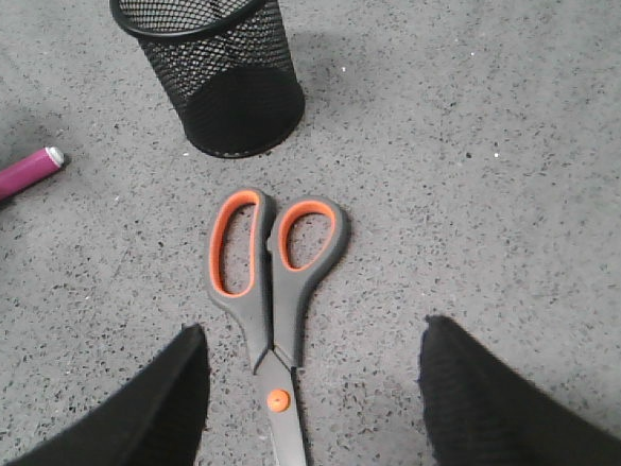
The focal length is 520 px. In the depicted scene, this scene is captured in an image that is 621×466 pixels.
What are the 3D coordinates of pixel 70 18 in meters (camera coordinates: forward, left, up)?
(0.440, 0.202, 0.181)

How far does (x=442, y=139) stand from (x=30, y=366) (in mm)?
256

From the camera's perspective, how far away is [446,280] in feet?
0.847

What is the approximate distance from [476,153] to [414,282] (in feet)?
0.294

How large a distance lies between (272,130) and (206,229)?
0.074m

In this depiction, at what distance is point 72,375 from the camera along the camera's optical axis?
0.267 m

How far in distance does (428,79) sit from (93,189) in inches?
8.85

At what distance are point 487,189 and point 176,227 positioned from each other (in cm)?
17.7

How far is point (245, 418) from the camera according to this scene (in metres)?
0.241

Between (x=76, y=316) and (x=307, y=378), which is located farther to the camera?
(x=76, y=316)

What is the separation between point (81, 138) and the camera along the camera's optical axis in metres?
0.359

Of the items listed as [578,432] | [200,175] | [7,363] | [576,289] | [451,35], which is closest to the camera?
[578,432]

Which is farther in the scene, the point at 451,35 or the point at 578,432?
the point at 451,35

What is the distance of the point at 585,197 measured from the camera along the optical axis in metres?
0.269

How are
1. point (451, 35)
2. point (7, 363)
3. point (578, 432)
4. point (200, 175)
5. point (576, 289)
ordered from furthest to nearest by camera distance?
point (451, 35) > point (200, 175) > point (7, 363) > point (576, 289) > point (578, 432)

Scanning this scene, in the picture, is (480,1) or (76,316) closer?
(76,316)

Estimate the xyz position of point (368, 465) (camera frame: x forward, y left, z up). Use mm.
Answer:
(222, -25, -97)

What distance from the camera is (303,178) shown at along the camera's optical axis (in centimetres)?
30.8

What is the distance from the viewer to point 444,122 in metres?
0.312

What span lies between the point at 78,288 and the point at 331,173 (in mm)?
157

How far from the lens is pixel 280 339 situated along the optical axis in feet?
0.817

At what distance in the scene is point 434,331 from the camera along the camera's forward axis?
10.5 cm

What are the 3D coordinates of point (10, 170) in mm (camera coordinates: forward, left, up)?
(334, 190, 40)
